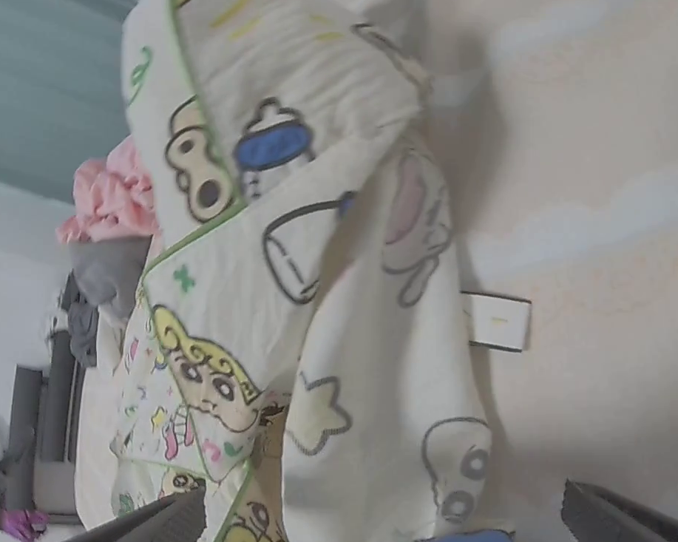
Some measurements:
Query: Compute the depth of the surface at 337,168 in camera coordinates.
A) 9 centimetres
B) 5 centimetres
Result: A
Query: Checking: how far is the surface at 540,127 from my camera right now?
A) 34 centimetres
B) 11 centimetres
C) 19 centimetres
D) 59 centimetres
Result: B
Query: Which sits in front relative to the camera, the surface at 643,72 or the surface at 28,327?
A) the surface at 28,327
B) the surface at 643,72
Result: B
Query: whats closer to the camera the surface at 38,252 or the surface at 349,103
A) the surface at 349,103
B) the surface at 38,252
Result: A
Query: What is the distance between the camera and the surface at 551,518?
A) 4 centimetres
B) 7 centimetres
Result: B
Query: From the surface at 643,72, how far is the surface at 540,127?
A) 2 centimetres
B) 4 centimetres
Result: B
Query: In three-dimensional space, how far apart are the surface at 551,518 and the surface at 349,103?
A) 11 centimetres
B) 18 centimetres
Result: A
